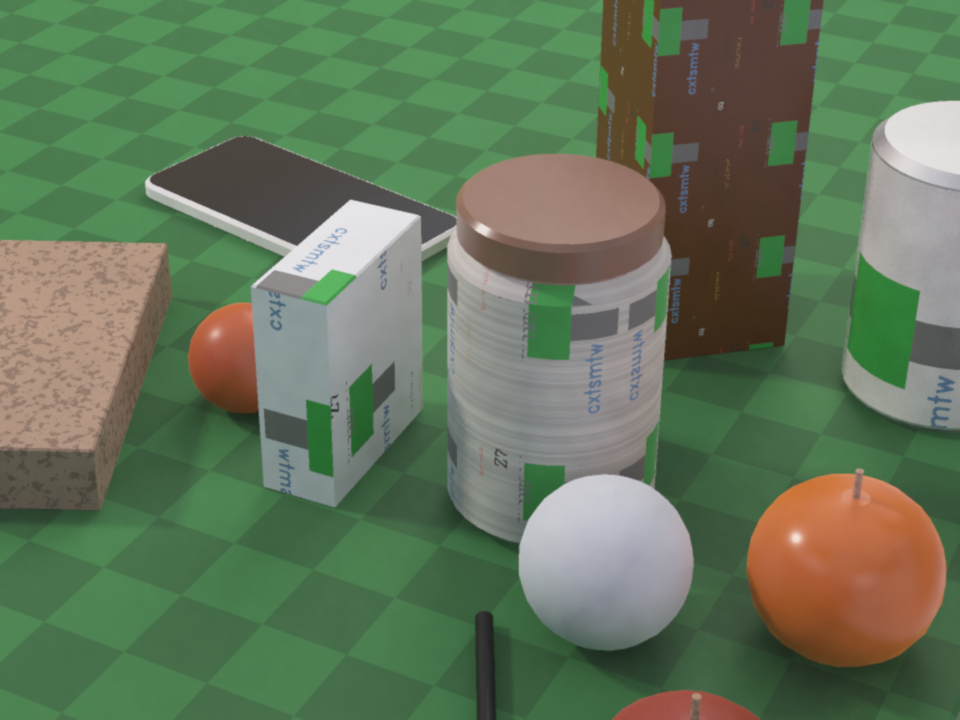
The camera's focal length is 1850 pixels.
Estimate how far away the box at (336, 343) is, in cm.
67.9
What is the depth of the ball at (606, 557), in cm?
58.5
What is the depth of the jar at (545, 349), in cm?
62.5
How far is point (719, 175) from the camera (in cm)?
71.7
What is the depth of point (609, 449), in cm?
62.7
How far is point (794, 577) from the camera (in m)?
0.57
